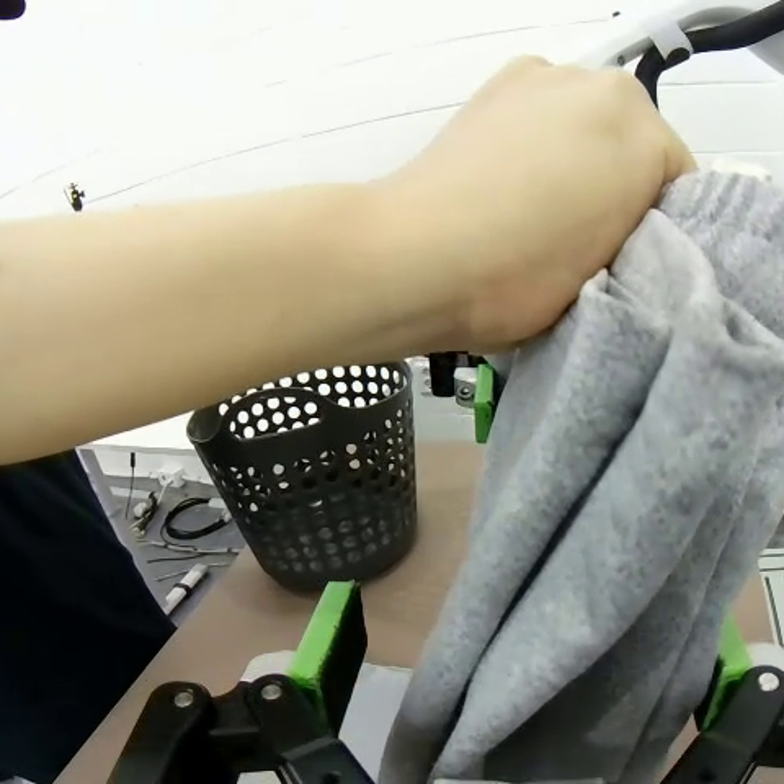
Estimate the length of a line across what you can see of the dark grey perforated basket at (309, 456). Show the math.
Actual size: about 19.4 cm
Edge pixels: (225, 498), (413, 459)
Size in pixels = sqrt((413 - 225)^2 + (498 - 459)^2) = 192 px
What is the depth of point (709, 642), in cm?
10.5
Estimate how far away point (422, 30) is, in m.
1.49
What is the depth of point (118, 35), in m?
1.70
